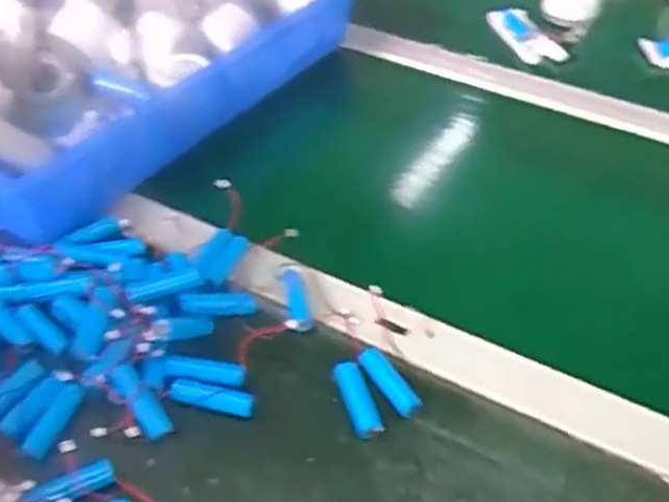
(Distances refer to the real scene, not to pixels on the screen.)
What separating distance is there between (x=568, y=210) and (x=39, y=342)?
503 millimetres

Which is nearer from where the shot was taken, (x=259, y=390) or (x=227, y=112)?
(x=259, y=390)

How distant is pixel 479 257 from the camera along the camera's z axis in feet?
2.596

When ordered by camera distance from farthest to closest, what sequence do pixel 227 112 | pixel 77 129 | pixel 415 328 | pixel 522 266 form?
pixel 522 266 → pixel 227 112 → pixel 77 129 → pixel 415 328

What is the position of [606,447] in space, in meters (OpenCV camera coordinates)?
(0.164, 0.118, 0.453)

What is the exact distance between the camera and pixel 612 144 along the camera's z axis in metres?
0.711

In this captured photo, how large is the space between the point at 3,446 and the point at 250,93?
35.9 cm

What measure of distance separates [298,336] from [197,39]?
0.317m

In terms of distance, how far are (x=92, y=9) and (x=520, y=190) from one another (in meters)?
0.431

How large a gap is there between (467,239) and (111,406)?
16.79 inches

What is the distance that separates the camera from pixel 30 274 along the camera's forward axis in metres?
0.533

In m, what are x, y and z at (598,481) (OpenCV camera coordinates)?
(0.154, 0.134, 0.439)

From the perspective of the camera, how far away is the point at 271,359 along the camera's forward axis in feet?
1.622

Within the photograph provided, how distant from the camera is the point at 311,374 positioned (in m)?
0.489

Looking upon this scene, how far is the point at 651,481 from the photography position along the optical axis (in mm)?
442

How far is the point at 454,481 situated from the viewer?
44.4 cm

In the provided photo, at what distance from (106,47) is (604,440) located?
0.501 meters

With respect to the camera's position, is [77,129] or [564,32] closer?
[77,129]

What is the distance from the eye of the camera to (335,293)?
541 millimetres

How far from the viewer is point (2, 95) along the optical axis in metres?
0.607

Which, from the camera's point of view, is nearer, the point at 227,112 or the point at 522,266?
the point at 227,112

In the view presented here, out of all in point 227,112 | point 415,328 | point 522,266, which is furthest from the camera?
point 522,266

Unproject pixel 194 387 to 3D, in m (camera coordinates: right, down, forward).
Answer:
(-0.087, 0.085, 0.478)
